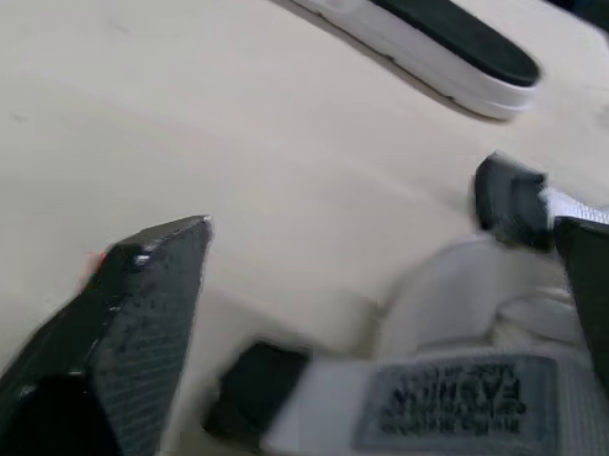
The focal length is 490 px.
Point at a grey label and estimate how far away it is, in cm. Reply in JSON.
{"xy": [470, 404], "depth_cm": 7.6}
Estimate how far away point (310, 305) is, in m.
0.15
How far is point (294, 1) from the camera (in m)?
0.30
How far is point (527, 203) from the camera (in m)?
0.11
